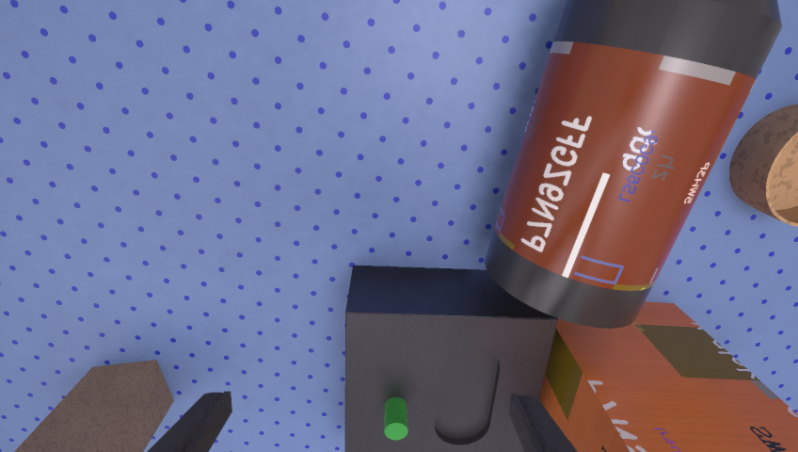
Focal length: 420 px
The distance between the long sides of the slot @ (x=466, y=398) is 24 millimetres.
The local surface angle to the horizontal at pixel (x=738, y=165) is 86°.
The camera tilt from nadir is 23°.
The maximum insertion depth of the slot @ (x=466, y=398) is 3 millimetres.
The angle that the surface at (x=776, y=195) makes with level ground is 0°.
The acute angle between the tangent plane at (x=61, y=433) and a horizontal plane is 90°.
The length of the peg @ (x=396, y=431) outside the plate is 13 millimetres.
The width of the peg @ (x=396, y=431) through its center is 9 millimetres.
